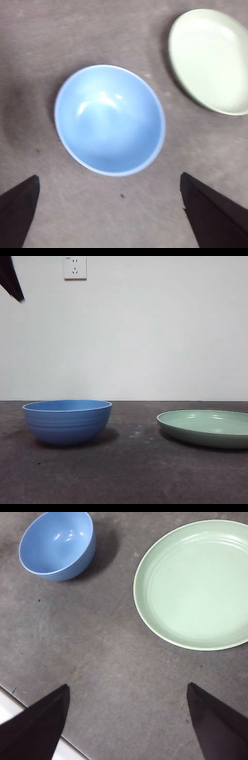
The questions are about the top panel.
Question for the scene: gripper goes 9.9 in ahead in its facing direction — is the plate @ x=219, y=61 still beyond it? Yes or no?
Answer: yes
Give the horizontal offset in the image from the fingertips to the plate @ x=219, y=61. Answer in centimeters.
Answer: right 19.6 cm
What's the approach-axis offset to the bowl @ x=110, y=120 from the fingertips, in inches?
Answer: 8.0 in
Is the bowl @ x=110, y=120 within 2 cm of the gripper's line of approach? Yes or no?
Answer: no
